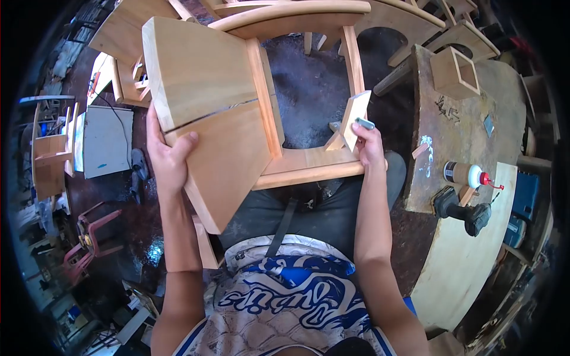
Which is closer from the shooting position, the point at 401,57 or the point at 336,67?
the point at 401,57

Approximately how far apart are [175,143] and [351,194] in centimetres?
43.9

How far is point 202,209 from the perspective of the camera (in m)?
0.28

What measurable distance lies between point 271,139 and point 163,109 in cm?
38.0

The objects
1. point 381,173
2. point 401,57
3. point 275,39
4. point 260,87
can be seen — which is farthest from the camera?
point 275,39

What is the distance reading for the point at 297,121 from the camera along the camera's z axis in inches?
38.01

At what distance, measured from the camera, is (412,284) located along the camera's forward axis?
117.5 centimetres

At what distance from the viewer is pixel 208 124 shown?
27.5cm

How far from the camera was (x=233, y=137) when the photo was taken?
37.0 cm

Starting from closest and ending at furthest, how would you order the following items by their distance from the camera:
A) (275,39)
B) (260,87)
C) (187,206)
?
1. (187,206)
2. (260,87)
3. (275,39)

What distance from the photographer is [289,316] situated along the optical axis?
23.2 cm

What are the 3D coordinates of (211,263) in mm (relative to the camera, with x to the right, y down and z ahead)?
(-452, 463, 961)

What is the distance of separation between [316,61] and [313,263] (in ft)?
3.44

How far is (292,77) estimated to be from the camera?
916 mm

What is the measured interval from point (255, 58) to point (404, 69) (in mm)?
590

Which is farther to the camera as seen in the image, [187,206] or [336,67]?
[336,67]

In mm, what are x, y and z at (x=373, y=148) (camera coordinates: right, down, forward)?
(196, -87, 375)

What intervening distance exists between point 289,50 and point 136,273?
2.66 m

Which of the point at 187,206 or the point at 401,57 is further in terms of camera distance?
the point at 401,57

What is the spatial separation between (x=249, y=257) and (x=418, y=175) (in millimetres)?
562

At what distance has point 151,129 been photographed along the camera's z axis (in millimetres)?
196

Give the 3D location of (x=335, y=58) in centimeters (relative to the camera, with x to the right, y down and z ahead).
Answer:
(29.4, -77.0, 86.9)

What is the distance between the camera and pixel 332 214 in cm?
47.3
